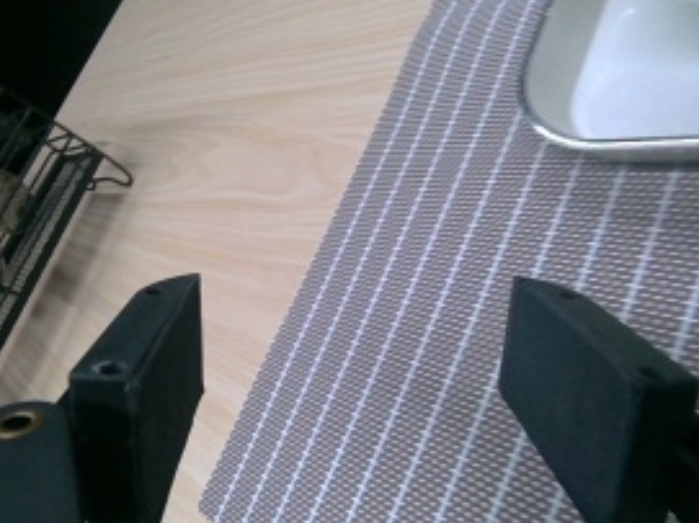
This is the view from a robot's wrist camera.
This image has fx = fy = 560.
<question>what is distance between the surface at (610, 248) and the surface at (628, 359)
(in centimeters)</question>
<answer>approximately 8.6 centimeters</answer>
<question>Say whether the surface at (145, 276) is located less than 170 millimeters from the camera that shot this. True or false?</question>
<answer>false</answer>
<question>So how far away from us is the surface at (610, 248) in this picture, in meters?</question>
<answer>approximately 0.152 meters</answer>
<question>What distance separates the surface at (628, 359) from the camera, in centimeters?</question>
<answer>approximately 7.4 centimeters</answer>
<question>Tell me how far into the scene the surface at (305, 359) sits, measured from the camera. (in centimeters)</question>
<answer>approximately 20.0 centimeters</answer>
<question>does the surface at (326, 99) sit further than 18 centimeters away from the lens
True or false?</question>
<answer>true</answer>
